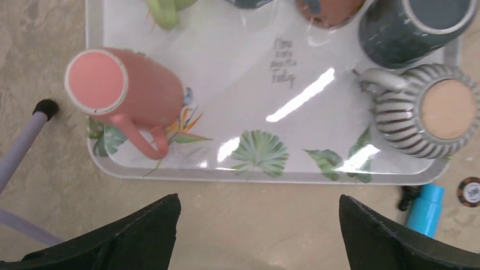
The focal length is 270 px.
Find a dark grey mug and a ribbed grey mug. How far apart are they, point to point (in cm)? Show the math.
Dark grey mug: at (407, 27), depth ≈ 25.4 cm
Ribbed grey mug: at (427, 99), depth ≈ 26.5 cm
Difference across the image ≈ 7.0 cm
Depth difference = 26.5 - 25.4 = 1.1 cm
Total distance = √(difference across the image² + depth difference²) = √(7.0² + 1.1²) = 7.1 cm
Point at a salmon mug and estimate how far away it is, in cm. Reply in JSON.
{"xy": [124, 89], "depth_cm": 23.4}
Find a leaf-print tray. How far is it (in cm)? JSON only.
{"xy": [272, 124], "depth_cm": 33.9}
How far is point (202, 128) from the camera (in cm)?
33.9
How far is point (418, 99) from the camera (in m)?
0.27
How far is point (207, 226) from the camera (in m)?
0.35
